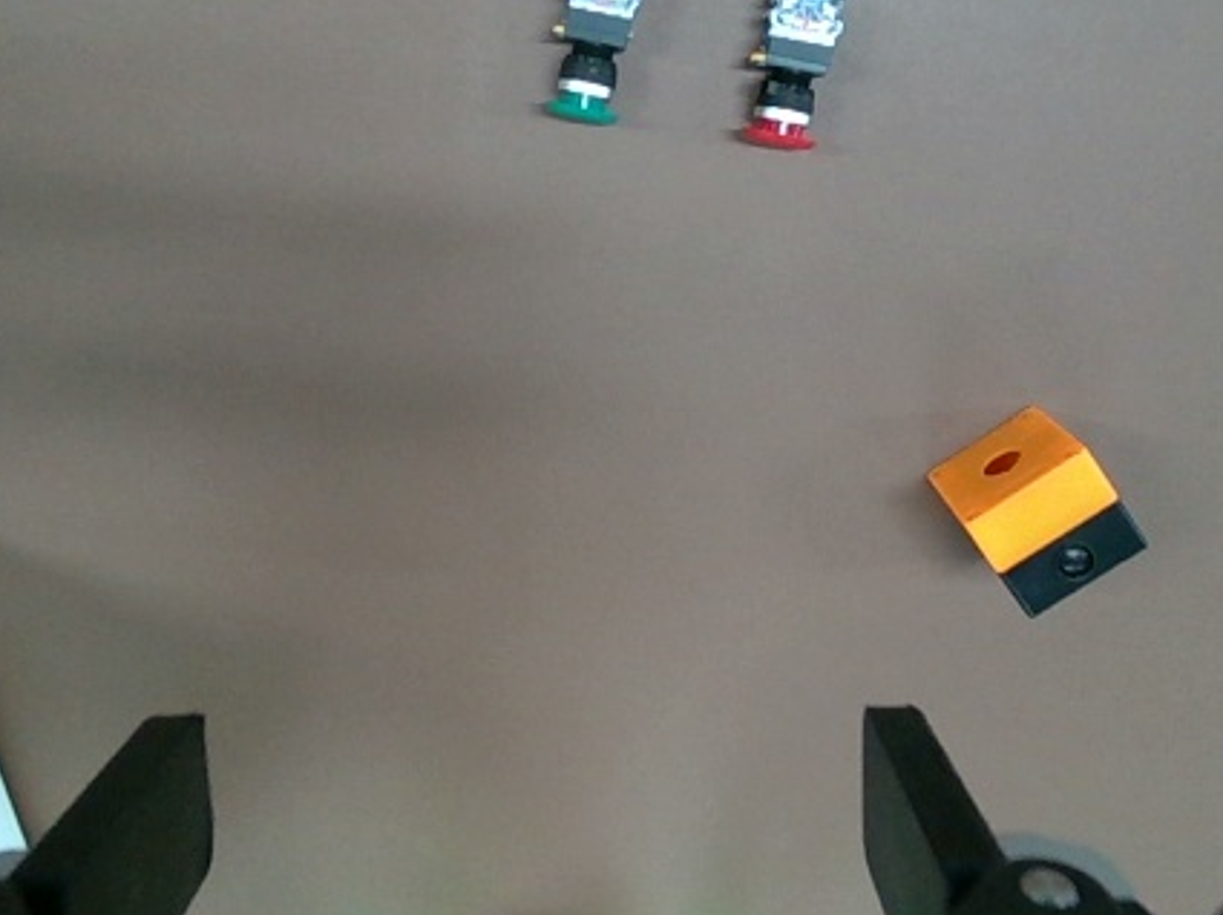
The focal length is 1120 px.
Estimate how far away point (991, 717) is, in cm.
66.9
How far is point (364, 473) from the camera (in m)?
0.637
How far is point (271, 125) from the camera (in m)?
0.592
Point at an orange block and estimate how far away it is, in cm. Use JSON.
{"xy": [1023, 484], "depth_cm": 56.1}
